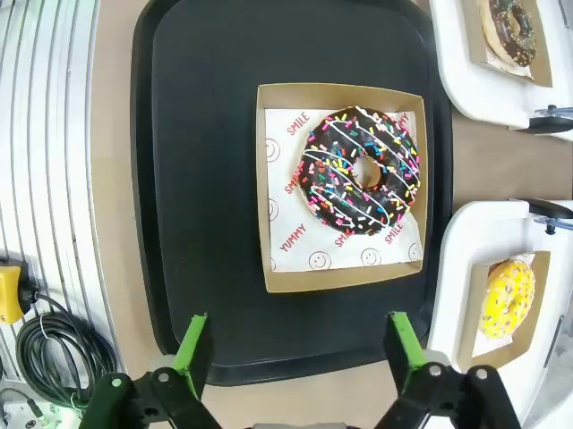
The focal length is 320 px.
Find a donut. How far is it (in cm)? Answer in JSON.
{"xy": [356, 131], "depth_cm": 21.2}
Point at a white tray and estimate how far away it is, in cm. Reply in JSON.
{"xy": [488, 96], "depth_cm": 26.8}
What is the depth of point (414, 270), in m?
0.252
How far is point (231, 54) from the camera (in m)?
0.222
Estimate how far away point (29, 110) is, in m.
0.299
